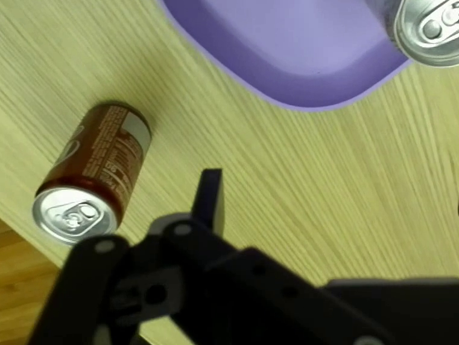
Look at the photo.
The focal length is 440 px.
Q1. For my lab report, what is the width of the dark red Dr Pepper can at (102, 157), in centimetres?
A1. Around 5.5 centimetres across.

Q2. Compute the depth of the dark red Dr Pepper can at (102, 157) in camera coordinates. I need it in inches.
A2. Its depth is about 11.7 inches.

